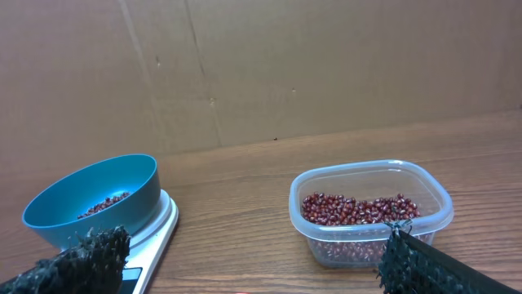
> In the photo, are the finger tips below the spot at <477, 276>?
Nope
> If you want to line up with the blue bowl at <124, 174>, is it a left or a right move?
Left
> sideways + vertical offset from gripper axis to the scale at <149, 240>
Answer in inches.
Left: 5.9 in, down: 7.6 in
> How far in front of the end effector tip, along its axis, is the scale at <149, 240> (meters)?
0.199 m
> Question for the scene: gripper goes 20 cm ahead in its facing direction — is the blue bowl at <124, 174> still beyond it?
Yep
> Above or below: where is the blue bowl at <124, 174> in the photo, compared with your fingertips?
Above
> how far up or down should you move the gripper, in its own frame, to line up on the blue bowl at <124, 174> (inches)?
Down: 6.1 in
